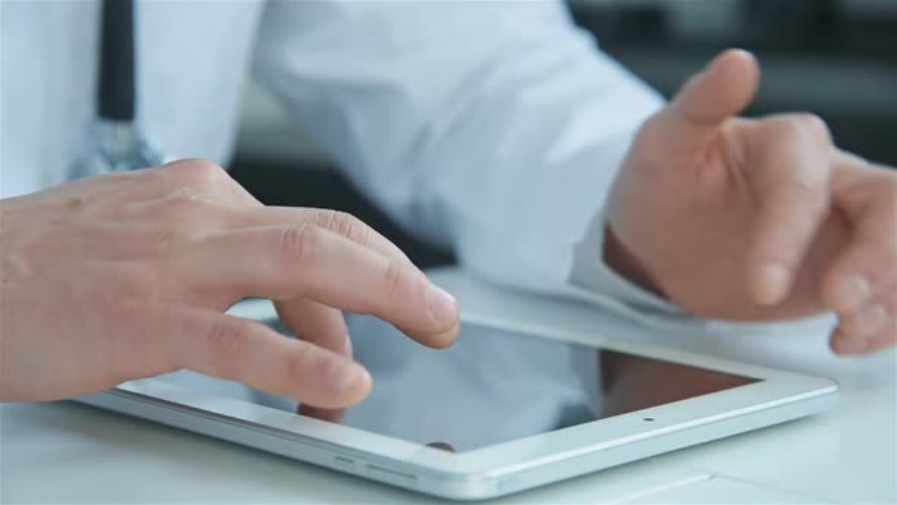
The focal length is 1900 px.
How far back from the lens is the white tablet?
Maybe 25.5 inches.
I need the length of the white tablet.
My estimate is 9.8 inches.
